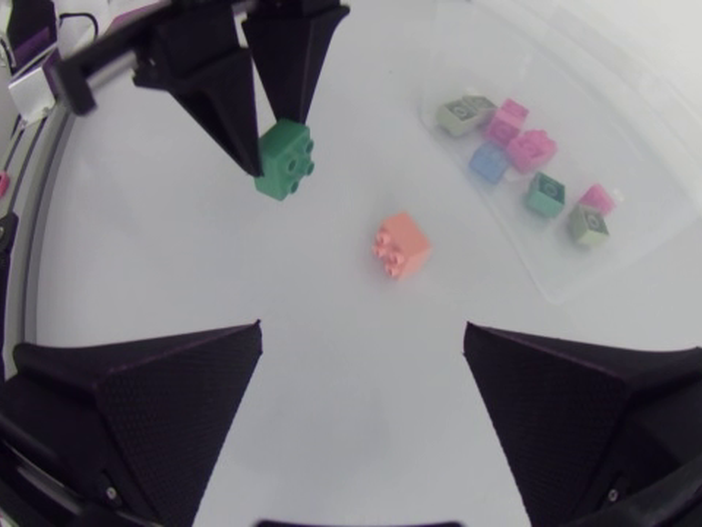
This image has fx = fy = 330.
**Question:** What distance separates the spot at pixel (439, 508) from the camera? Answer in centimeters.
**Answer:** Approximately 15.1 cm

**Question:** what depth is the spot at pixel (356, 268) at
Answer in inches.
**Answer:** Approximately 8.8 in

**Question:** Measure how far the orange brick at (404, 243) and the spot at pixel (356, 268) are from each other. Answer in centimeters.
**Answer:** Approximately 4.0 cm

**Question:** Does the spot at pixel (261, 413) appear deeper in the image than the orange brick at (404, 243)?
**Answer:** No

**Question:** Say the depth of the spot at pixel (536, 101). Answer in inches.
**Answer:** Approximately 7.3 in

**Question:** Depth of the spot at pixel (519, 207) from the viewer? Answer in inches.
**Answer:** Approximately 10.6 in

